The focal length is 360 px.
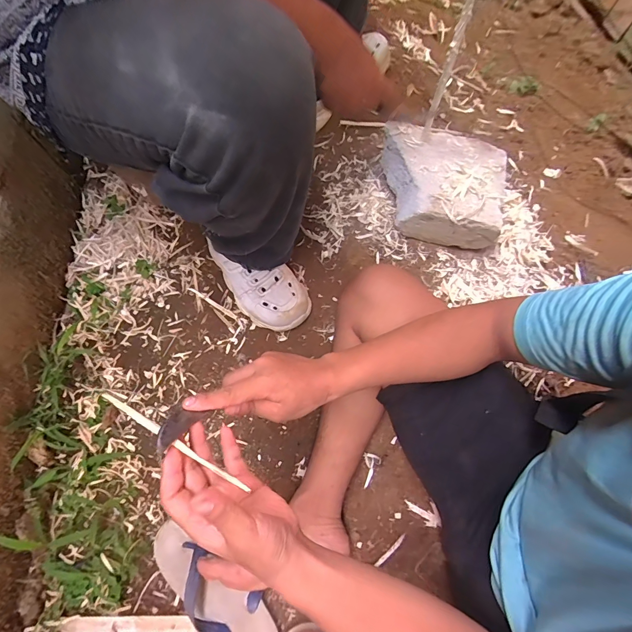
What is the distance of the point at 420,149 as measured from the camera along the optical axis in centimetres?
63.2

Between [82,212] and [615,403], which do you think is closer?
[615,403]

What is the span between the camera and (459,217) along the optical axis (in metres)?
0.562

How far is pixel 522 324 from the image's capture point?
0.371m

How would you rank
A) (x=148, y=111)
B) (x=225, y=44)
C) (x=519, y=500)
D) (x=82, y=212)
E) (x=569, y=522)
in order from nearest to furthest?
1. (x=225, y=44)
2. (x=148, y=111)
3. (x=569, y=522)
4. (x=519, y=500)
5. (x=82, y=212)

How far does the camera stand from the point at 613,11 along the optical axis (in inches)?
45.80

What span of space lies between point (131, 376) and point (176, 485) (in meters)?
0.413

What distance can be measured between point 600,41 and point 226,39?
1456mm

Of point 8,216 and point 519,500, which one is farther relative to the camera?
point 8,216

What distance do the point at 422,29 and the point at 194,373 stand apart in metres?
1.029

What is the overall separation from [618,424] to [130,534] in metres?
0.680

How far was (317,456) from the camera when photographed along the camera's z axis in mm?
534

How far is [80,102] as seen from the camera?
0.344 metres

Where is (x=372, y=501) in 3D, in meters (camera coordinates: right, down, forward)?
(0.092, 0.302, 0.584)

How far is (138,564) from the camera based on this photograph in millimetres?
576

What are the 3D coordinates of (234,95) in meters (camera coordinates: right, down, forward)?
(-0.057, -0.155, 0.252)

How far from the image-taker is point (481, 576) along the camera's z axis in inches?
15.89

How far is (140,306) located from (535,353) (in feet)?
2.142

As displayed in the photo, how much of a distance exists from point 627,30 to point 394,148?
1112mm

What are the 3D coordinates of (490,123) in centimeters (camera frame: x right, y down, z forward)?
(41.9, -46.3, 86.3)

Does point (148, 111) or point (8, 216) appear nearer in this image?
point (148, 111)

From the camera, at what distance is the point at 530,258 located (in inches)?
24.85

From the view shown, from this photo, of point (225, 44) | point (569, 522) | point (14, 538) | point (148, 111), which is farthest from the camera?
point (14, 538)
